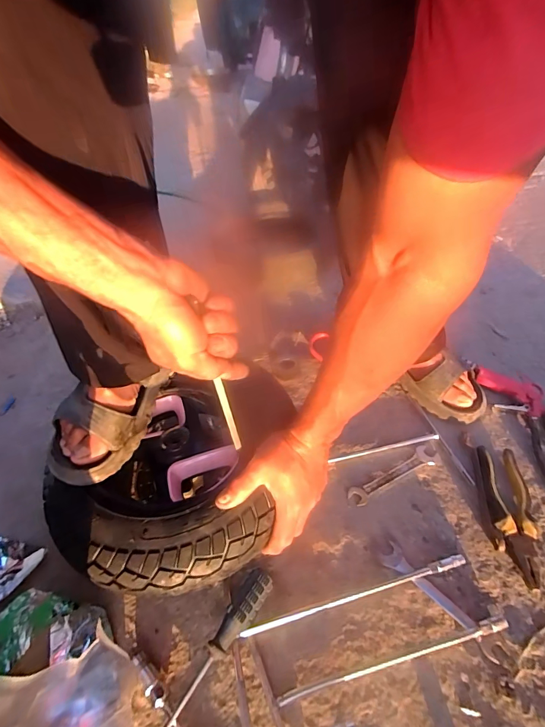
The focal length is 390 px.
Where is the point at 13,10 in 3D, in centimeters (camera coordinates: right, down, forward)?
(-18.2, -24.7, 27.1)

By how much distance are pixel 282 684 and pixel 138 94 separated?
643 mm

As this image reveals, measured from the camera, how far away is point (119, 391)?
511mm

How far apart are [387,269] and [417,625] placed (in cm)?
40.5

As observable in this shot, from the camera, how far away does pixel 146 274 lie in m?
0.307

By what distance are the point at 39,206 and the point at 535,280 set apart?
3.596 ft

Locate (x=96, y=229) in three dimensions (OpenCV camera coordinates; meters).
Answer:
(-0.132, -0.100, 0.290)

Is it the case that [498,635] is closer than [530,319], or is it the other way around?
[498,635]

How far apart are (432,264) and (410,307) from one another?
0.038 m

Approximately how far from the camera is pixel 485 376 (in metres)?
0.696

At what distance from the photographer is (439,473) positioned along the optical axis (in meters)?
0.580

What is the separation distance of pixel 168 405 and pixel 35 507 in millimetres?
232

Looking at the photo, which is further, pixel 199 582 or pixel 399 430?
pixel 399 430

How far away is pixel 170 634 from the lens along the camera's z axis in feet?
1.448

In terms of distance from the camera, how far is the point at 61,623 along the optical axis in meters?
0.449

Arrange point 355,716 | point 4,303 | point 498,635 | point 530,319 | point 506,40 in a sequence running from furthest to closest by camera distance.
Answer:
point 4,303, point 530,319, point 498,635, point 355,716, point 506,40

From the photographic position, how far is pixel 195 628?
44.3cm

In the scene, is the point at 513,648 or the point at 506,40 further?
the point at 513,648

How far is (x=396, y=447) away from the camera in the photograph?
61.1 cm

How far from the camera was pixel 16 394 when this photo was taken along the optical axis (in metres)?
0.750

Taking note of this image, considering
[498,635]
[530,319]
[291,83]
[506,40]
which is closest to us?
[506,40]

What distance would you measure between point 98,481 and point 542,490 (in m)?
0.605

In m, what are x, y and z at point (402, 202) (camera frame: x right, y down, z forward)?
(0.079, -0.098, 0.235)
